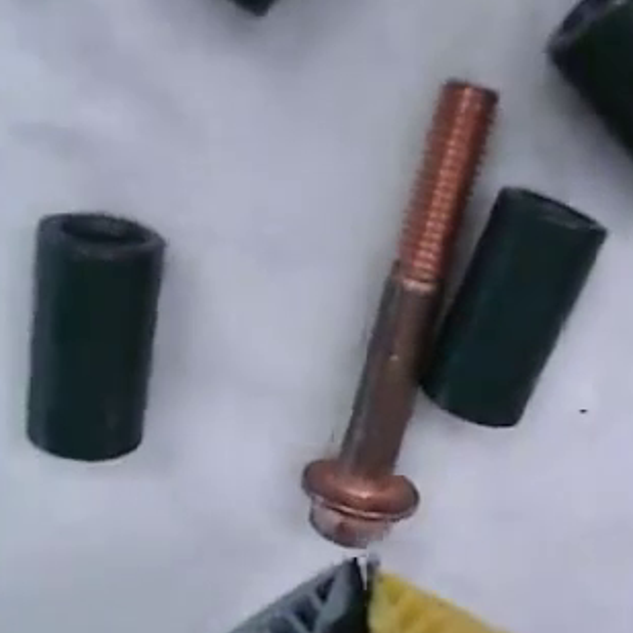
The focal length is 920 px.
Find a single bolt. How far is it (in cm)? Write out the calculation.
Pixel: (402, 339)
Opposite edges: (349, 545), (440, 89)
Apparent span = sqrt((440 - 349)^2 + (545 - 89)^2) = 465 px
Real span ≈ 7.9 cm
Depth = focal length * real span / apparent span = 920 * 7.9 / 465 = 15.6 cm
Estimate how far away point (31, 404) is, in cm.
15.5
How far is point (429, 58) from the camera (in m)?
0.144
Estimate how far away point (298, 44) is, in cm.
14.2
